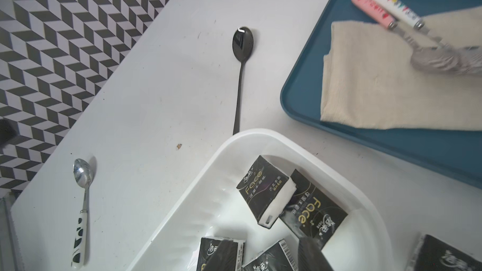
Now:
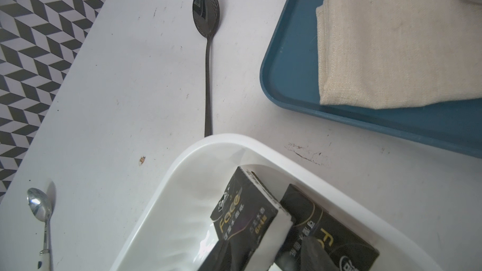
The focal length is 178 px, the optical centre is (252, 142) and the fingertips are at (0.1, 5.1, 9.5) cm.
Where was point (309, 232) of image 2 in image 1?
[305, 198]
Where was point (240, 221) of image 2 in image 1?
[262, 185]
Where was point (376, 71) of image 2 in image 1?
[358, 104]
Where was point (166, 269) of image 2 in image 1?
[199, 223]
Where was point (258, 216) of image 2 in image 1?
[276, 181]
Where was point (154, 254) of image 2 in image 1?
[197, 206]
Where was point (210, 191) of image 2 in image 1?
[237, 171]
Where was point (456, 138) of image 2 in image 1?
[403, 151]
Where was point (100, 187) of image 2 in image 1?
[139, 164]
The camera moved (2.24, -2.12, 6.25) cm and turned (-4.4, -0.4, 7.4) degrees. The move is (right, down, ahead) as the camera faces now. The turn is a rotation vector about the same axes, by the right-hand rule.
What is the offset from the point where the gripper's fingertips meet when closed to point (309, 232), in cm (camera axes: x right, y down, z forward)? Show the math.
Same point in image 1: (305, 198)
Lens distortion: small
With the camera's turn undone = (305, 198) rotated by (4.4, 0.4, -7.4) degrees = (311, 176)
Disparity in y = 176 - 232 = -56 px
Pixels from centre = 176 - 142 = 34 px
Depth = (focal length * move down - pixels from centre * move ahead) / disparity = (178 * (-2.12) - 34 * 6.25) / (-56) = (-377.36 - 212.5) / (-56) = -589.86 / (-56) = 10.5 cm
Right of the camera ≈ 3.4 cm
Down from the camera ≈ 4.9 cm
Offset = (right, down, depth) - fingertips = (3.4, 4.9, 10.5) - (0.1, 5.1, 9.5) = (3.3, -0.2, 1.0) cm
Between the fingers? maybe
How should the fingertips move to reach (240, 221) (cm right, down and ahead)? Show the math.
Same point in image 1: (262, 185)
Lens distortion: small
With the camera's turn undone = (262, 185) rotated by (4.4, 0.4, -7.4) degrees = (268, 169)
Disparity in y = 169 - 221 = -52 px
Pixels from centre = 169 - 142 = 27 px
Depth = (focal length * move down - pixels from centre * move ahead) / disparity = (178 * (-2.12) - 27 * 6.25) / (-52) = (-377.36 - 168.75) / (-52) = -546.11 / (-52) = 10.5 cm
Right of the camera ≈ -0.7 cm
Down from the camera ≈ 4.4 cm
Offset = (right, down, depth) - fingertips = (-0.7, 4.4, 10.5) - (0.1, 5.1, 9.5) = (-0.8, -0.7, 1.0) cm
Between the fingers? maybe
